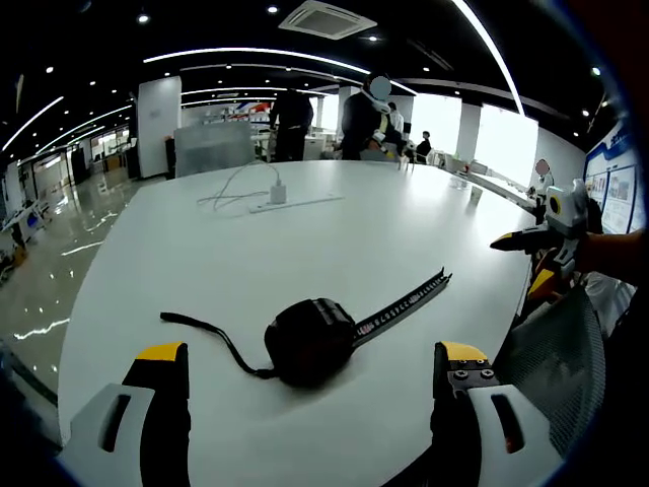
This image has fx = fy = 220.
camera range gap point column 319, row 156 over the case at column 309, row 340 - 3.14 metres
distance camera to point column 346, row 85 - 4.99 metres
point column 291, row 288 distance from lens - 0.31 metres
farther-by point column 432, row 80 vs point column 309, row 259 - 3.18 metres
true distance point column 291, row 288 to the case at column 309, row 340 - 0.16 metres
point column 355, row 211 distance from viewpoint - 0.58 metres
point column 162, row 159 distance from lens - 3.29 metres
